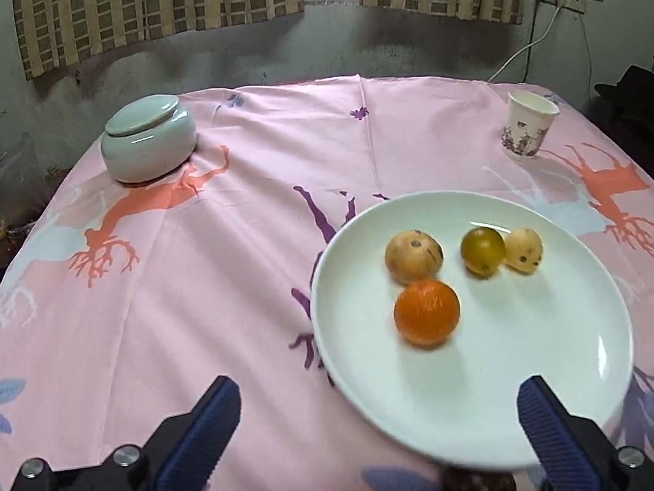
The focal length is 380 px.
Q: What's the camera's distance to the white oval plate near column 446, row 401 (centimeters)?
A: Roughly 24 centimeters.
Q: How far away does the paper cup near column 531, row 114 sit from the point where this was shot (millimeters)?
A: The camera is 418 millimeters from the paper cup near column 531, row 114.
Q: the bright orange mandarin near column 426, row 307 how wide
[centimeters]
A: 4 centimeters, roughly.
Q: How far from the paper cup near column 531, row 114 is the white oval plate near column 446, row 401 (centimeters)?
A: roughly 37 centimeters
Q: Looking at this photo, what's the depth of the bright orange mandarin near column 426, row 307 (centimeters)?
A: Depth: 25 centimeters.
